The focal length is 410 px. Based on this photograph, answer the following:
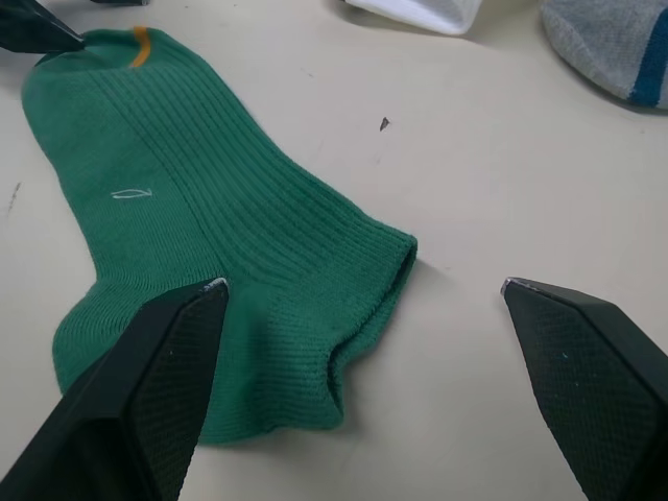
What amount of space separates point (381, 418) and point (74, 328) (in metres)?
0.086

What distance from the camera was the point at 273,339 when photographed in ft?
0.334

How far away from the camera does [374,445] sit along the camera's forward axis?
0.095 metres

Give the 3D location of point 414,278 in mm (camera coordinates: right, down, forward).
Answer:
(23, 8, 116)

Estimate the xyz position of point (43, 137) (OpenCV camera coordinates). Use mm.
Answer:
(-120, -47, 167)

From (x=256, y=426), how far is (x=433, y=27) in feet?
0.568

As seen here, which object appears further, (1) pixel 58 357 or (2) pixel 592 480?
(1) pixel 58 357

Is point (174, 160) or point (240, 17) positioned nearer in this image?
point (174, 160)

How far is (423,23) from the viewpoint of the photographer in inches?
7.05

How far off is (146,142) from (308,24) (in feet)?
0.325

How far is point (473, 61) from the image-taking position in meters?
0.164

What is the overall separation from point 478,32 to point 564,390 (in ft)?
0.511

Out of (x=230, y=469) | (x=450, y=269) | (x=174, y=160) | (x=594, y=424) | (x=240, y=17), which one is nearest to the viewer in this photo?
(x=594, y=424)

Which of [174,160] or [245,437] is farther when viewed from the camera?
[174,160]

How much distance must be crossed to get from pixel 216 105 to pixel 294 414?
0.387 feet

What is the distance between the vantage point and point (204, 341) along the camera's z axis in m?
0.083

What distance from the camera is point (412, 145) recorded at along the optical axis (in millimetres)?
145

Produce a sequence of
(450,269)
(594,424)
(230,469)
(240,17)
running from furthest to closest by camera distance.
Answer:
1. (240,17)
2. (450,269)
3. (230,469)
4. (594,424)

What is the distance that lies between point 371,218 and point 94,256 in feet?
0.299

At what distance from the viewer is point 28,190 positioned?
16.2 centimetres

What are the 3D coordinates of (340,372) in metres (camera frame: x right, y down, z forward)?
(0.002, 0.030, 0.099)

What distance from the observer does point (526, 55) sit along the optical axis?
16.2cm

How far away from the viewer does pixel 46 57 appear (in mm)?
195
